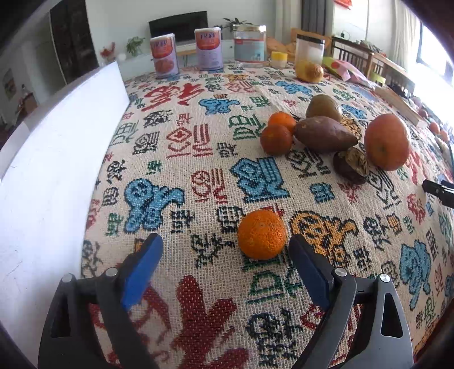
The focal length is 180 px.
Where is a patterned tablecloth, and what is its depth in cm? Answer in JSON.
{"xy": [182, 159], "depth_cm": 17.3}
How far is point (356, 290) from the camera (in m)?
0.051
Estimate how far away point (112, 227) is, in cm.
12.9
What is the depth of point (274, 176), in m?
0.154
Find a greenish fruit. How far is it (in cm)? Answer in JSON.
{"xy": [323, 107], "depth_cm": 16.8}
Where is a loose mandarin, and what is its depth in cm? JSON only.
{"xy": [262, 234], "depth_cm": 10.0}
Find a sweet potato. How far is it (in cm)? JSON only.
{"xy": [323, 133], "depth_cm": 14.5}
